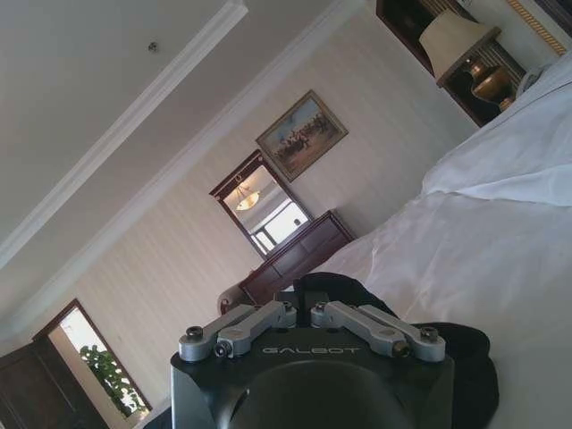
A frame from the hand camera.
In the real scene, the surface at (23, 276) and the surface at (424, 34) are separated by 456 cm, point to point.
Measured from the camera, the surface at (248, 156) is 384 cm away.
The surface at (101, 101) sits 271 cm from the camera.
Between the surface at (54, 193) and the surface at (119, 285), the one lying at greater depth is the surface at (119, 285).
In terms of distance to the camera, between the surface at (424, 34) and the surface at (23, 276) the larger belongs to the surface at (23, 276).
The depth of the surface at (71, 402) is 435 cm.
